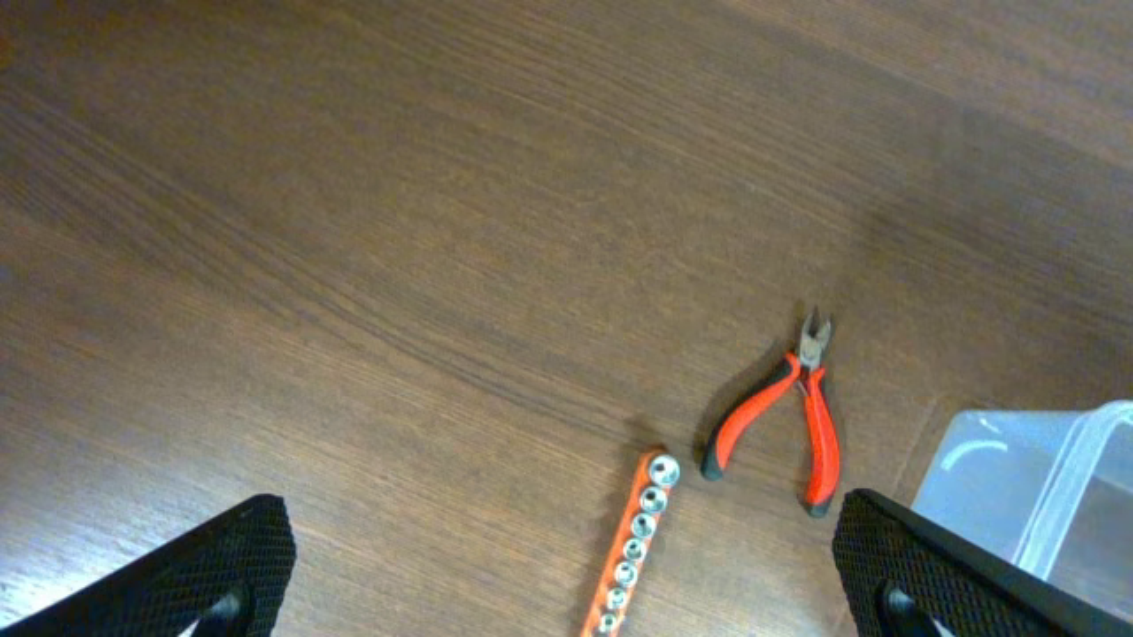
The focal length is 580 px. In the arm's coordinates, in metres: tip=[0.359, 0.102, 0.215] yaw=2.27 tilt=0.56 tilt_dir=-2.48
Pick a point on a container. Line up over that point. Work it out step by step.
Container: pixel (1029, 476)
Going straight down, the gripper lands at: (555, 423)
Offset right in the image ≈ 0.211 m
Offset up in the image ≈ -0.017 m
Image right, in the arm's axes = (cos(yaw), sin(yaw)) = (cos(2.27), sin(2.27)) = (-0.644, 0.765)
Image up, in the arm's axes = (-sin(yaw), cos(yaw)) = (-0.765, -0.644)
Move = offset right · image right + offset up · image up = 0.211 · (-0.644, 0.765) + (-0.017) · (-0.765, -0.644) = (-0.123, 0.172) m
New position = tip + move = (0.359, 0.102) + (-0.123, 0.172) = (0.236, 0.274) m
Length of the move = √((-0.123)² + 0.172²) = 0.211 m
Already lined up (within 0.02 m)? 0.211 ≥ 0.02, so no
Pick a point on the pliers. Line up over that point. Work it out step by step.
Pliers: pixel (801, 368)
Going straight down, the gripper lands at: (555, 423)
Offset right in the image ≈ 0.137 m
Offset up in the image ≈ 0.032 m
Image right, in the arm's axes = (cos(yaw), sin(yaw)) = (cos(2.27), sin(2.27)) = (-0.644, 0.765)
Image up, in the arm's axes = (-sin(yaw), cos(yaw)) = (-0.765, -0.644)
Move = offset right · image right + offset up · image up = 0.137 · (-0.644, 0.765) + 0.032 · (-0.765, -0.644) = (-0.113, 0.084) m
New position = tip + move = (0.359, 0.102) + (-0.113, 0.084) = (0.246, 0.186) m
Length of the move = √((-0.113)² + 0.084²) = 0.141 m
Already lined up (within 0.02 m)? 0.141 ≥ 0.02, so no
